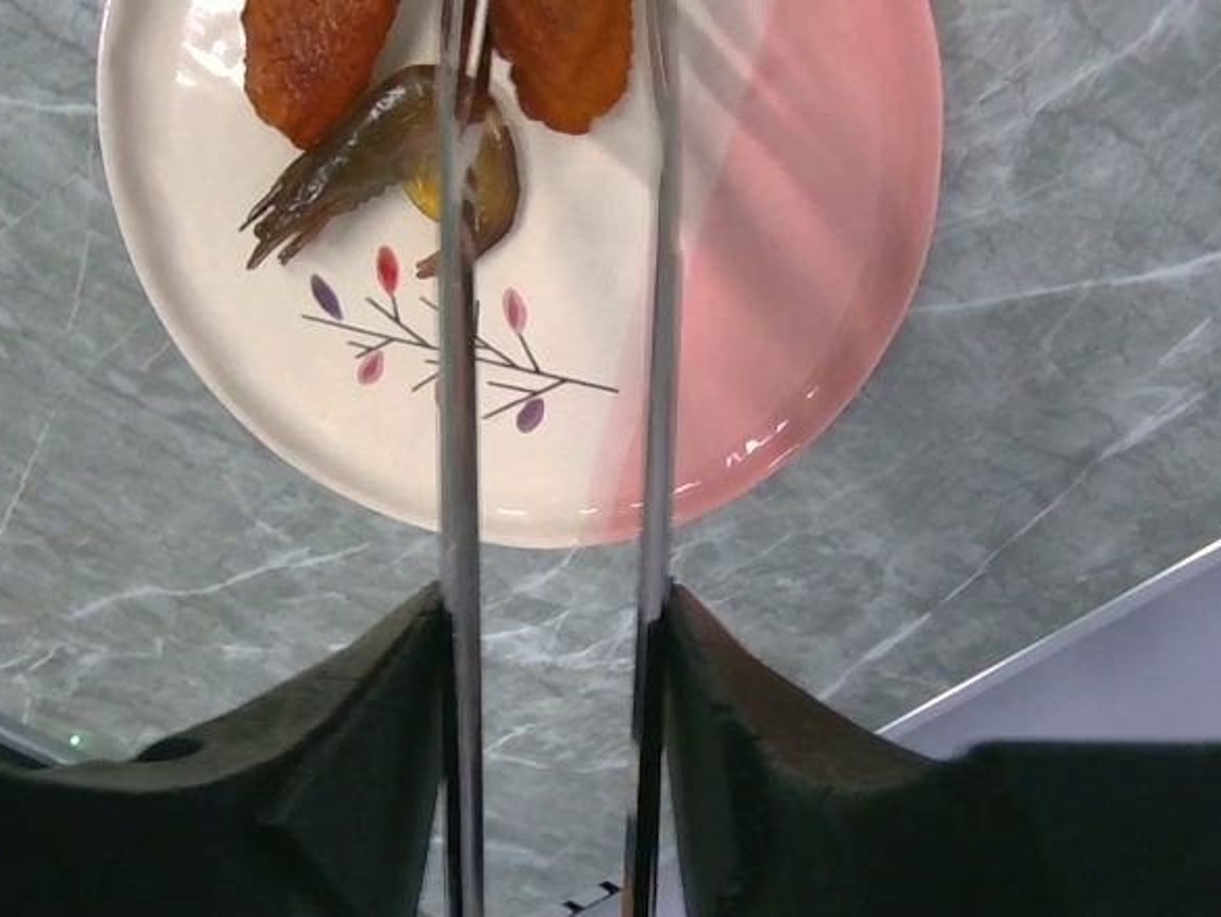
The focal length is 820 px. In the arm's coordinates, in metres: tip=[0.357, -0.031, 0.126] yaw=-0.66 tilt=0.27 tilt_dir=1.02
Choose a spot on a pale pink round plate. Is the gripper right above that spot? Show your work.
Pale pink round plate: at (811, 98)
Where the gripper would land: (581, 350)
Offset right in the image: about 0.057 m
Offset up in the image: about 0.067 m
Image right, in the arm's axes = (cos(yaw), sin(yaw)) = (cos(-0.66), sin(-0.66)) = (0.790, -0.613)
Image up, in the arm's axes = (-sin(yaw), cos(yaw)) = (0.613, 0.790)
Move = offset right * image right + offset up * image up = 0.057 * (0.790, -0.613) + 0.067 * (0.613, 0.790) = (0.086, 0.018) m
Target = tip + move = (0.357, -0.031) + (0.086, 0.018) = (0.443, -0.013) m
Length of the move = sqrt(0.086^2 + 0.018^2) = 0.088 m
Lined up (within 0.02 m)? 0.088 >= 0.02, so no
